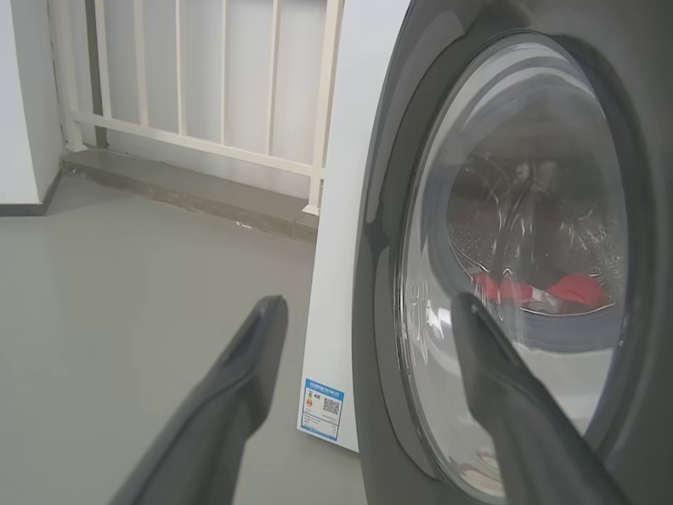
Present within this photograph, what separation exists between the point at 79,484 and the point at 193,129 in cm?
124.4

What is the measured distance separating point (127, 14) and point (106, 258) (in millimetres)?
861

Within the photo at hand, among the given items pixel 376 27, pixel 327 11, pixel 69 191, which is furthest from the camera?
pixel 69 191

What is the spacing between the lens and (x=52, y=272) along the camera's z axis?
1172 mm

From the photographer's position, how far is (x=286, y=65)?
1.369 m

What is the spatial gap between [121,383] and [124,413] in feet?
0.273

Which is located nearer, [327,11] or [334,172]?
[334,172]

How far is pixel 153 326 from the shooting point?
99.4 centimetres

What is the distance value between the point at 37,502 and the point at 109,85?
1.481 m

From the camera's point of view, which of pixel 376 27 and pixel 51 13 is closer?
pixel 376 27

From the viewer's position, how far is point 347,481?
66.0cm

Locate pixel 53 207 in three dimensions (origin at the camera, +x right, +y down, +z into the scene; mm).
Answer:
(-1048, -165, 1609)

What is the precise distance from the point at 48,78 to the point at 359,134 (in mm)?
1525

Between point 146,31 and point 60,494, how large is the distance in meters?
1.439

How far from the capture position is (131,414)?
74.4cm

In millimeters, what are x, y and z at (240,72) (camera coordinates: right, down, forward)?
(-314, -592, 1428)

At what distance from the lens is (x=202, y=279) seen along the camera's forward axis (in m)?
1.224

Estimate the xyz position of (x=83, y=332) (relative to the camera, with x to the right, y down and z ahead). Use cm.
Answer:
(-55.5, 18.0, 94.2)

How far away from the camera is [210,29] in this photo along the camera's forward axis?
1.407 m

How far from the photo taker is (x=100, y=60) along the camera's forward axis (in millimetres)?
1568

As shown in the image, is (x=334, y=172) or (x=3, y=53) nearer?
(x=334, y=172)

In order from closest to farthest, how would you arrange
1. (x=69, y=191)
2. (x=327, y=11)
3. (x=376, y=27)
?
(x=376, y=27), (x=327, y=11), (x=69, y=191)

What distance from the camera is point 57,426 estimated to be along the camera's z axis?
2.290ft
